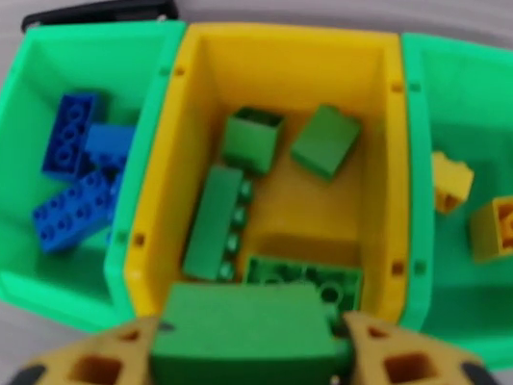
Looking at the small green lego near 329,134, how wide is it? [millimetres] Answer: 32 millimetres.
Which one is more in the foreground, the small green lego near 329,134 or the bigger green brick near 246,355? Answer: The bigger green brick.
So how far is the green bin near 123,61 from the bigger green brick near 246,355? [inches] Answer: 8.6 inches.
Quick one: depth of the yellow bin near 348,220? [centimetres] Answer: 24.1 centimetres.
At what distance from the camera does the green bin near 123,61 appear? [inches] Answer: 9.7 inches.
